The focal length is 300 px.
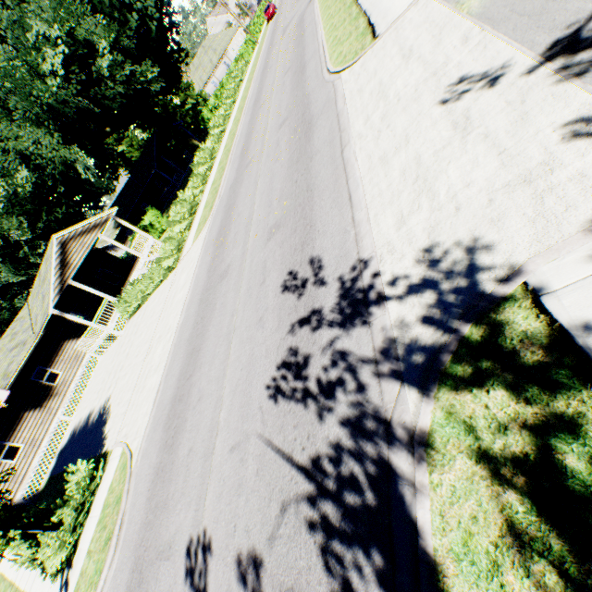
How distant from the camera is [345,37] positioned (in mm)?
12508

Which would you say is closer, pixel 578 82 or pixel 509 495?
pixel 509 495

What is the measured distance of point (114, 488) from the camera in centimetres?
953

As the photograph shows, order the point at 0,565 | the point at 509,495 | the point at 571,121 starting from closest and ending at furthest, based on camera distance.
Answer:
the point at 509,495 → the point at 571,121 → the point at 0,565

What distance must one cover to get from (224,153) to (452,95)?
69.3ft

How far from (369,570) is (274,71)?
2900 cm

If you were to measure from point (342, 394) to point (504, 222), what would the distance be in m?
3.20

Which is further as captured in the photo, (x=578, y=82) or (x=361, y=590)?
(x=578, y=82)

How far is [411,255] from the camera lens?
15.4 ft

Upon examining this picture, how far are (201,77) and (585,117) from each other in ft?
282

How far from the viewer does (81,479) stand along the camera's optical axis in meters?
10.7

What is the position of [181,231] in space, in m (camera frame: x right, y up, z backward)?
(-7.41, 4.17, -19.20)

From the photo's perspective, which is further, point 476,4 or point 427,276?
point 476,4

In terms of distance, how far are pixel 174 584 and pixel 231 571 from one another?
1.84 metres

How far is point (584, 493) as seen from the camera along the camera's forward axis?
7.50ft

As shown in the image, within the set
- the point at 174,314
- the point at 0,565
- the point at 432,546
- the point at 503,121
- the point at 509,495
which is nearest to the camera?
the point at 509,495

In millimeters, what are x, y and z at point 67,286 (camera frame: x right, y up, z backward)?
(-17007, 724, -22078)

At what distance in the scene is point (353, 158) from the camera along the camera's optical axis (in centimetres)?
747

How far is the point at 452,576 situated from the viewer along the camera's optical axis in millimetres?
2633

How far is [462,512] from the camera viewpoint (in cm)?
277

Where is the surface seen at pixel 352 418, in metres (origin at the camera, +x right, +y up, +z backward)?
(0.81, -1.74, -4.20)

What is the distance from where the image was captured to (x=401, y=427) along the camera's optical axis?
3.63m

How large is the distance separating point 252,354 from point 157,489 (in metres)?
4.40
